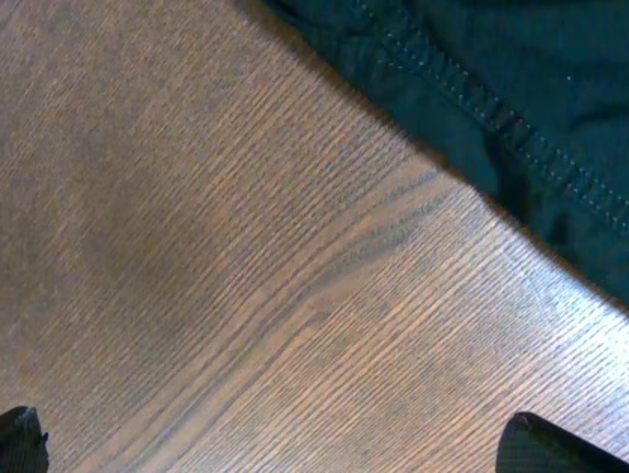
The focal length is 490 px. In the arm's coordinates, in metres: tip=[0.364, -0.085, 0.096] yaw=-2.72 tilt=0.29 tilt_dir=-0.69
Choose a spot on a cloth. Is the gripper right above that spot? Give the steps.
Cloth: pixel (574, 86)
Where the gripper would land: (306, 297)
Offset right in the picture ≈ 0.094 m
Offset up in the picture ≈ 0.082 m
Picture right, in the arm's axes = (cos(yaw), sin(yaw)) = (cos(-2.72), sin(-2.72)) = (-0.912, -0.409)
Picture up, in the arm's axes = (-sin(yaw), cos(yaw)) = (0.409, -0.912)
Move = offset right × picture right + offset up × picture up = 0.094 × (-0.912, -0.409) + 0.082 × (0.409, -0.912) = (-0.052, -0.113) m
New position = tip + move = (0.364, -0.085) + (-0.052, -0.113) = (0.312, -0.198) m
Distance to move = √((-0.052)² + (-0.113)²) = 0.124 m
Lined up (within 0.02 m)? 0.124 ≥ 0.02, so no
